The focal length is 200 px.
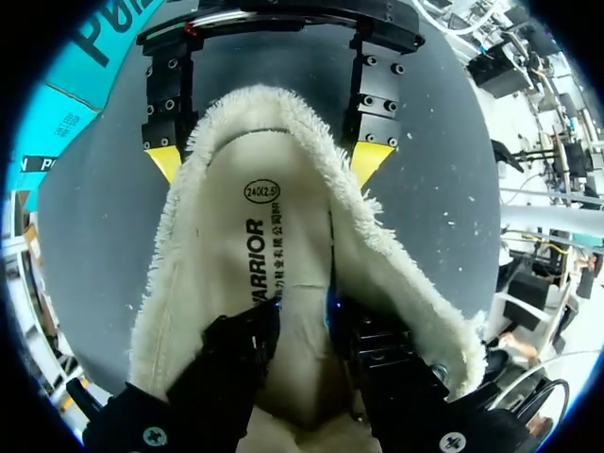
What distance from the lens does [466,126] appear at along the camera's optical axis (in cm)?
12.9

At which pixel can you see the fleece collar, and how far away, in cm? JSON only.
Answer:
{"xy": [274, 101], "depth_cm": 6.7}

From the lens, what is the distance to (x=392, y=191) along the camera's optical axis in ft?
0.403

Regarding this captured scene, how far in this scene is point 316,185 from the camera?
101mm

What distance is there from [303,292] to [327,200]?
0.164 ft

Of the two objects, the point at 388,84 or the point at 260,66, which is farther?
the point at 260,66

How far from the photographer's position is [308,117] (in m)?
0.068

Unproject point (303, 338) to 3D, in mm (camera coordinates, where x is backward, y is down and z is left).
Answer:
(-97, 56, 4)

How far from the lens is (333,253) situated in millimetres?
105

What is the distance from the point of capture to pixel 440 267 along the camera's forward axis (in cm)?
13.5

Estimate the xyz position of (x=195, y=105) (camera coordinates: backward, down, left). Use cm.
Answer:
(-10.0, -9.0, 8.0)

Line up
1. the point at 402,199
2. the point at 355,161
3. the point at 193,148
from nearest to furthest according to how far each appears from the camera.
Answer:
1. the point at 193,148
2. the point at 355,161
3. the point at 402,199

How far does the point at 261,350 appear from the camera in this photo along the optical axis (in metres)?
0.072

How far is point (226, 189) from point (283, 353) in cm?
9.3

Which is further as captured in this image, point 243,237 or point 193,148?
point 243,237

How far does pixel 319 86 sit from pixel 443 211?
13.0cm

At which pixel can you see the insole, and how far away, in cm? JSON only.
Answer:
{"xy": [274, 254], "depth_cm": 10.5}

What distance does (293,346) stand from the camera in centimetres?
9.5

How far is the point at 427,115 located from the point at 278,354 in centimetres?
20.1
